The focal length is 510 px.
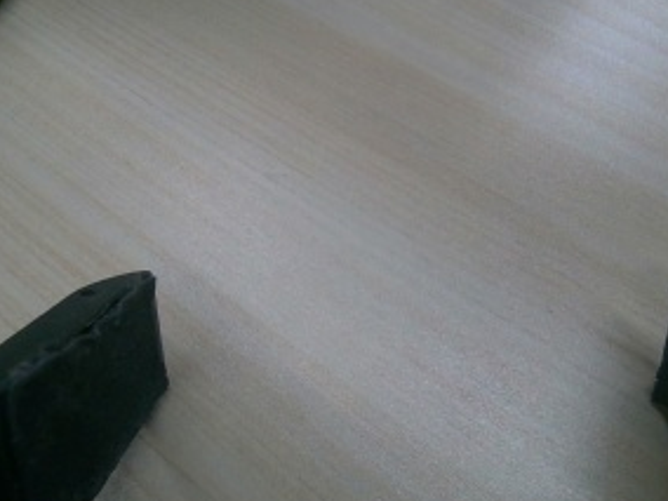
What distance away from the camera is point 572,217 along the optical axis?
11.0 centimetres

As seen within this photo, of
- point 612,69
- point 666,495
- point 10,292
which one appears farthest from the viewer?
point 612,69

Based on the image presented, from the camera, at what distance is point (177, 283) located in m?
0.108

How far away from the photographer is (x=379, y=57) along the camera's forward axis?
0.135 metres

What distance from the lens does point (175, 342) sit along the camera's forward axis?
102mm

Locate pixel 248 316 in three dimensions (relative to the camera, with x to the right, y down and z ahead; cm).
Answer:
(-1.7, 1.3, 10.4)

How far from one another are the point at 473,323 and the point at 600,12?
102 mm

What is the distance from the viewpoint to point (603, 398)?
3.65 inches

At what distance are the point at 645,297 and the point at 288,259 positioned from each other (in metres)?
0.074

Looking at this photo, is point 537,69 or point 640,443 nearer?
point 640,443

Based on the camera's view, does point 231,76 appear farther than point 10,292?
Yes

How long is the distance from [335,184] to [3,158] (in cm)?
7.9

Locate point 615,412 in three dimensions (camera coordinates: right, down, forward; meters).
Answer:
(0.052, 0.030, 0.092)

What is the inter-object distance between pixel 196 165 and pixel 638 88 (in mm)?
112

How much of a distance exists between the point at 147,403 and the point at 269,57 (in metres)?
0.094

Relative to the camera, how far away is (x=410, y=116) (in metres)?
0.125

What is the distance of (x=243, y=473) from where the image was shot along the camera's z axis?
0.090 m

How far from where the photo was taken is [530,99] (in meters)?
0.126

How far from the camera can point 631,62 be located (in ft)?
0.427

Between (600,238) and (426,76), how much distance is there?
59 mm

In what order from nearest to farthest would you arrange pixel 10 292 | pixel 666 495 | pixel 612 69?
pixel 666 495, pixel 10 292, pixel 612 69

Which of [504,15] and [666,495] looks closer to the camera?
[666,495]

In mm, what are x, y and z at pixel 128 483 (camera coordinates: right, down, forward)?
(-36, 41, 91)
